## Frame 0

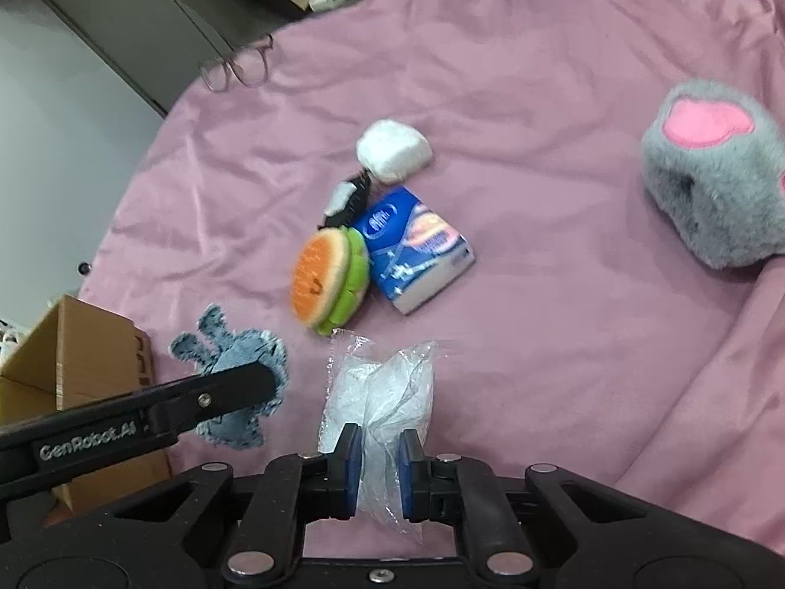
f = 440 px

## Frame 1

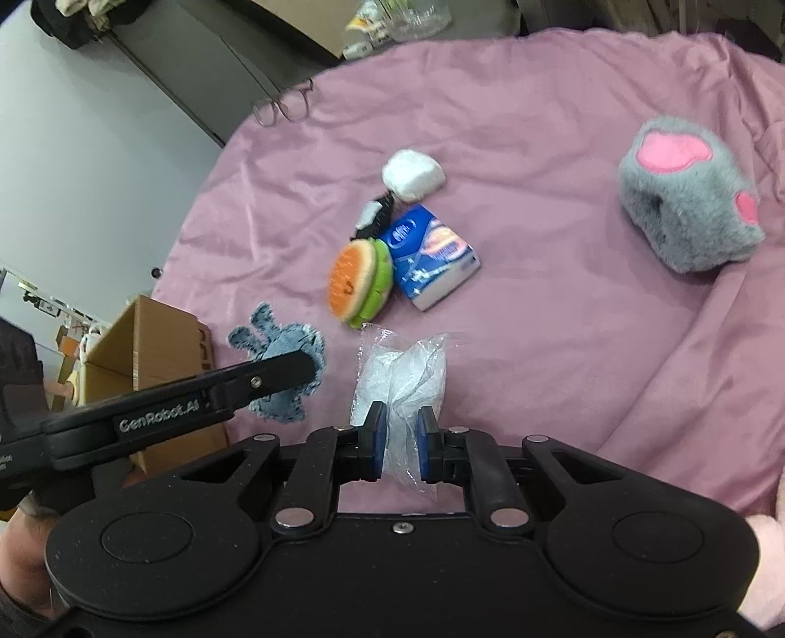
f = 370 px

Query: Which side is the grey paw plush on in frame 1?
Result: Right.
